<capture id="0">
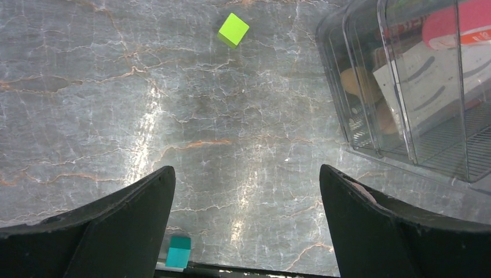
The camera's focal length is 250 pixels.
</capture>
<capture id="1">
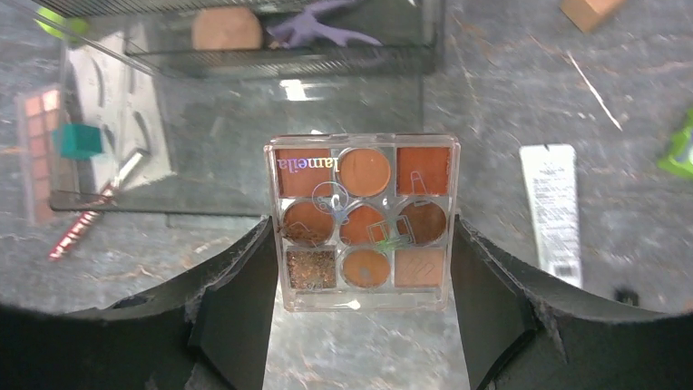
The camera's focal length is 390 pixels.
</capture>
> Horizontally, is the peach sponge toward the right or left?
left
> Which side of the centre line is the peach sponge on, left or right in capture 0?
right
